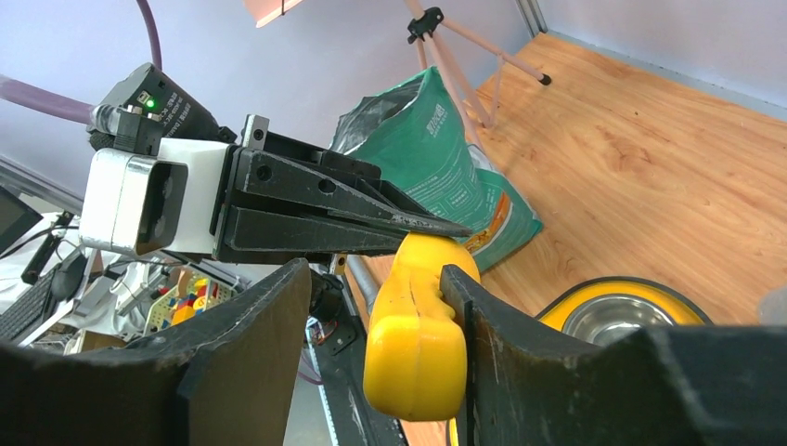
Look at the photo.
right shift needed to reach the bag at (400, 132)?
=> yes
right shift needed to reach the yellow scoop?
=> yes
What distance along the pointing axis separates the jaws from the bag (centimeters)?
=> 26.6
